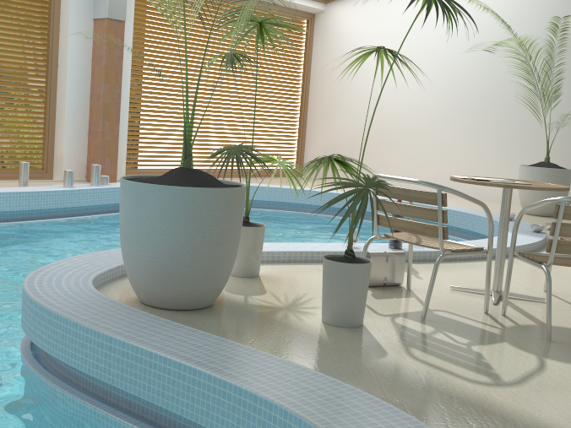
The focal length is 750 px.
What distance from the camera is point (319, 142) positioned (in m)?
13.7

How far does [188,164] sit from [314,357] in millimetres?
1250

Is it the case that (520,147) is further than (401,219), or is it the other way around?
(520,147)

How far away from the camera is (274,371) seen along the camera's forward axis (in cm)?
275

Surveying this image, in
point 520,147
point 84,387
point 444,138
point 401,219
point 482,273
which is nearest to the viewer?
point 84,387

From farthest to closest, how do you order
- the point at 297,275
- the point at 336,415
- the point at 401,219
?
1. the point at 297,275
2. the point at 401,219
3. the point at 336,415

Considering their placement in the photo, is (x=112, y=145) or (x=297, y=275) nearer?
(x=297, y=275)

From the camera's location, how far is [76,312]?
330 centimetres

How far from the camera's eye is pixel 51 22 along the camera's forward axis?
963 centimetres

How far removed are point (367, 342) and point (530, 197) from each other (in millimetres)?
7145

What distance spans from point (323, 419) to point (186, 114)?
198 centimetres

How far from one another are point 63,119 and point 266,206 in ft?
10.0

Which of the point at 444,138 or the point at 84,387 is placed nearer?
the point at 84,387

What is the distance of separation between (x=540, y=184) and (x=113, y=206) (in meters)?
5.72

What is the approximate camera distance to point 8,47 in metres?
9.50

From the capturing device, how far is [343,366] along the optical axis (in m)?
3.13

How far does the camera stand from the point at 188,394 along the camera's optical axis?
276 cm

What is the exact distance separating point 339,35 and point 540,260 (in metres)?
9.99

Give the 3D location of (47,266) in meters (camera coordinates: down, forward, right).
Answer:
(0.30, 4.20, -1.35)

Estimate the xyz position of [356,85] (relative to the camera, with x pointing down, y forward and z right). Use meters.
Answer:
(-2.25, 13.16, 1.24)

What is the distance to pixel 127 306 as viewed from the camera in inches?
137

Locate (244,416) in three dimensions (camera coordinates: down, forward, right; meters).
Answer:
(0.69, 2.57, -0.14)

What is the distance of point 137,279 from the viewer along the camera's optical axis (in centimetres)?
375
